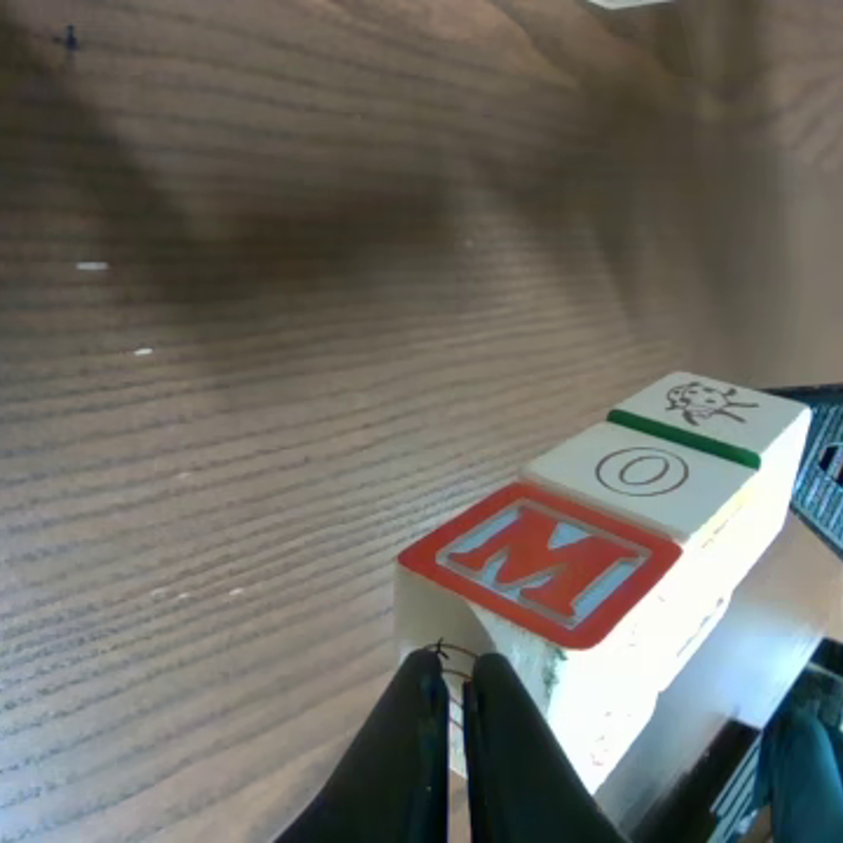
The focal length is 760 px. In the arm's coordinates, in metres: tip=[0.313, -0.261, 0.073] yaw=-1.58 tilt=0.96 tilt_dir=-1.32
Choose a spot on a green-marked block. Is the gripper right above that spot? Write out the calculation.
Green-marked block: at (713, 410)
Where the gripper would land: (100, 537)
Gap right in the picture ≈ 0.070 m
Gap up in the picture ≈ 0.025 m
Picture right, in the arm's axes = (cos(yaw), sin(yaw)) = (cos(-1.58), sin(-1.58)) = (-0.009, -1.000)
Picture up, in the arm's axes = (-sin(yaw), cos(yaw)) = (1.000, -0.009)
Move = gap right × picture right + gap up × picture up = 0.070 × (-0.009, -1.000) + 0.025 × (1.000, -0.009) = (0.024, -0.070) m
Target = tip + move = (0.313, -0.261) + (0.024, -0.070) = (0.337, -0.331) m
Distance to move = √(0.024² + (-0.070)²) = 0.074 m
Lined up (within 0.02 m)? 0.074 ≥ 0.02, so no
